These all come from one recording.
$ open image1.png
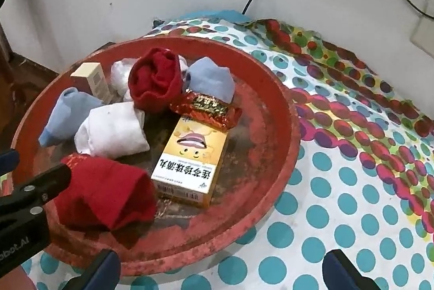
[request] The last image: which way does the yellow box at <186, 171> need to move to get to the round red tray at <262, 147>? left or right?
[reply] right
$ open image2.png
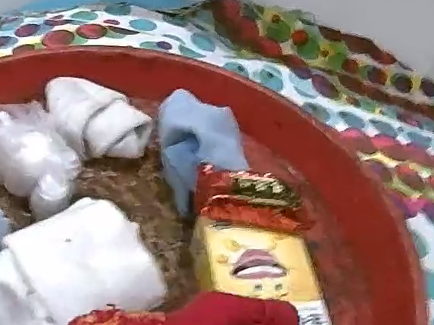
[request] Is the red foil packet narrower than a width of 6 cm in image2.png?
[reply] yes
